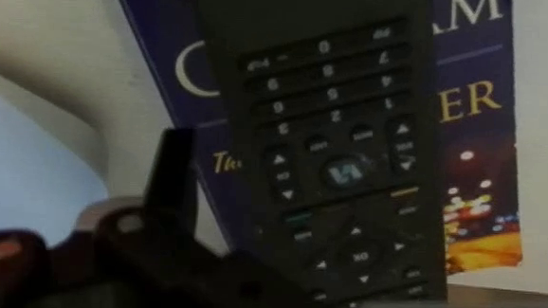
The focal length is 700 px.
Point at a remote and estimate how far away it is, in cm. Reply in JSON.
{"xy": [312, 16], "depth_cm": 16.1}
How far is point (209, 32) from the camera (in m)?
0.161
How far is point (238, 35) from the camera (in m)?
0.162
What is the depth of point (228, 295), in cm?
9.0
